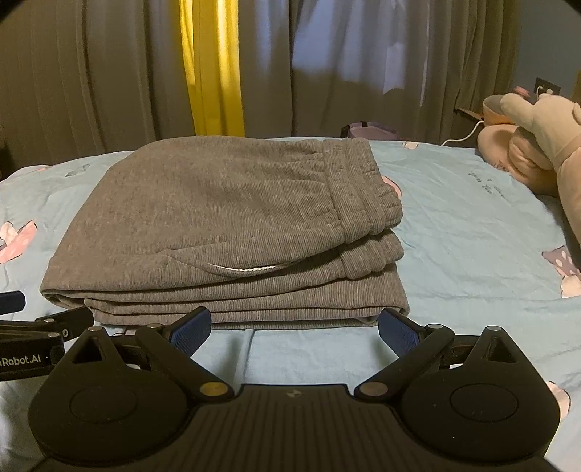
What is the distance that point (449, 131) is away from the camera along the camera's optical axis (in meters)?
1.090

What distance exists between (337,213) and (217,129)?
999mm

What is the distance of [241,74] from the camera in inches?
33.78

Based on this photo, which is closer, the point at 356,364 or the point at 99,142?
the point at 356,364

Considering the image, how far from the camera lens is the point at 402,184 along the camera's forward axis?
14.32 inches

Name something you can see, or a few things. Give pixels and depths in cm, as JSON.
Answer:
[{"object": "light-blue mushroom-print bedsheet", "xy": [472, 232], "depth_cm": 28.6}, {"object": "grey sweatpants", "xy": [225, 232], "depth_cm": 19.8}]

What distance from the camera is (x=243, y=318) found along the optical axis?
179mm

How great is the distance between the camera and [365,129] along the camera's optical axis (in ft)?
3.533

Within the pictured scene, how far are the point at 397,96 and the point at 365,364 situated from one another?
120.7 cm

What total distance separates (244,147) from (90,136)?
43.26 inches

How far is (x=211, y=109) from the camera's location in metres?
0.946

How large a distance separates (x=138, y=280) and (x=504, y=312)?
0.314 m

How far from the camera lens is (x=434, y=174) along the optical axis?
1.301 feet

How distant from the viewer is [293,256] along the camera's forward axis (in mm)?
175

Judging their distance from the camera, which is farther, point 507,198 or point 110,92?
point 110,92

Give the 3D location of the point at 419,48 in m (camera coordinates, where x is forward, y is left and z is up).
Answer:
(0.851, -0.531, 0.869)

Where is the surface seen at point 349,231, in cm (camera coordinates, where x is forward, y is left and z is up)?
(17.8, -3.5, 1.1)

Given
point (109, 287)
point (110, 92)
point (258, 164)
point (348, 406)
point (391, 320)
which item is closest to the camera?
point (348, 406)
